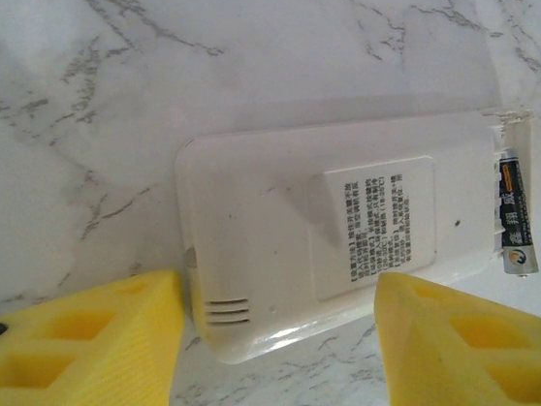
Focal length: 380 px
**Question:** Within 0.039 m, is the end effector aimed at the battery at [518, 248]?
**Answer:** No.

